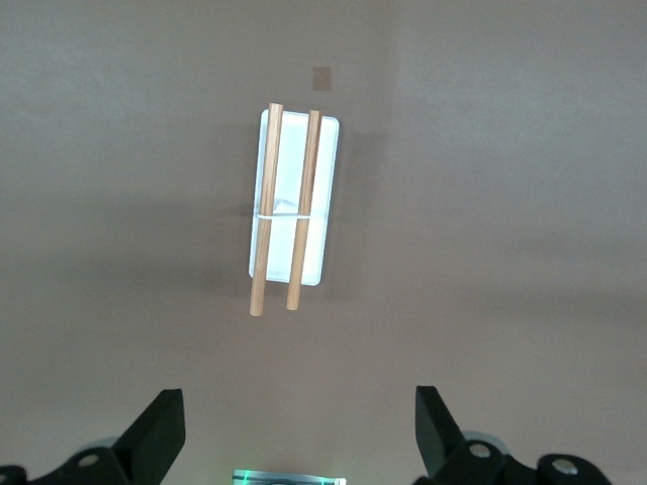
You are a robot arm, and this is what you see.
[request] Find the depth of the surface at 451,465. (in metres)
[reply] about 0.099 metres
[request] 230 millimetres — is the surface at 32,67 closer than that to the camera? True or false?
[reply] false
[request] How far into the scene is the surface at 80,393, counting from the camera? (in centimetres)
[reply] about 62.8 centimetres
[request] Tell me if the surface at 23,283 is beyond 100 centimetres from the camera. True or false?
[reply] false
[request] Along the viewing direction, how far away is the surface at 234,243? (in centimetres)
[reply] about 57.1 centimetres
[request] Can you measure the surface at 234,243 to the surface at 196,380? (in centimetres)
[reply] about 23.8 centimetres
